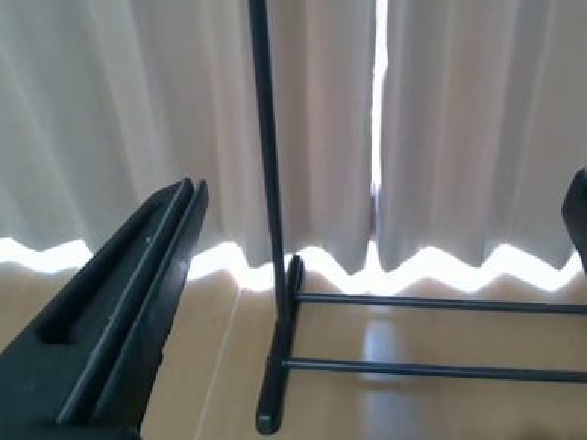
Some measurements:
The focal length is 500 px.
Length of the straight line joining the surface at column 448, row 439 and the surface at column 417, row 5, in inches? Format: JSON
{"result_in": 27.2}
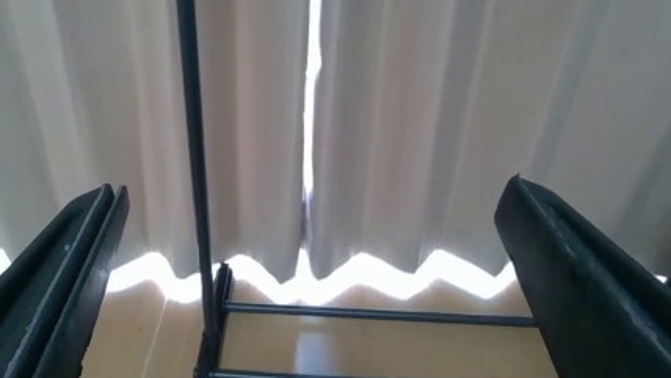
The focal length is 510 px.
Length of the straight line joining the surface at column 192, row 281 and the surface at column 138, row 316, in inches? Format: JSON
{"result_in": 5.4}
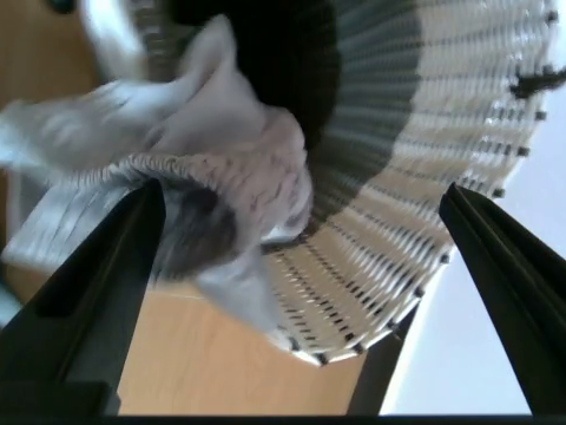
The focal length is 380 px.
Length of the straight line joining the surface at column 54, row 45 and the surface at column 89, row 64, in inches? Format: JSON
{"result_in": 1.8}
